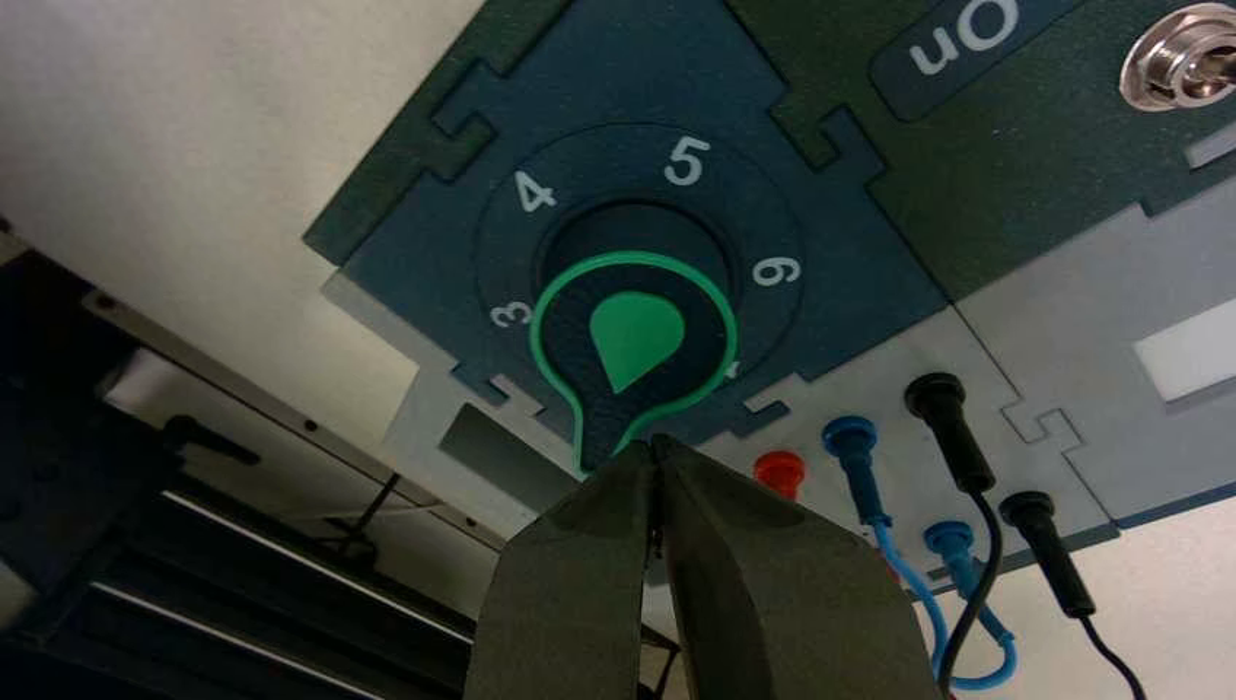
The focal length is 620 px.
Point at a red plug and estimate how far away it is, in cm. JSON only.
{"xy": [780, 468], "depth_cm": 17.0}
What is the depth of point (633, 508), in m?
0.10
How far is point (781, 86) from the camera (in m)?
0.11
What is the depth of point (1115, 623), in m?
0.36
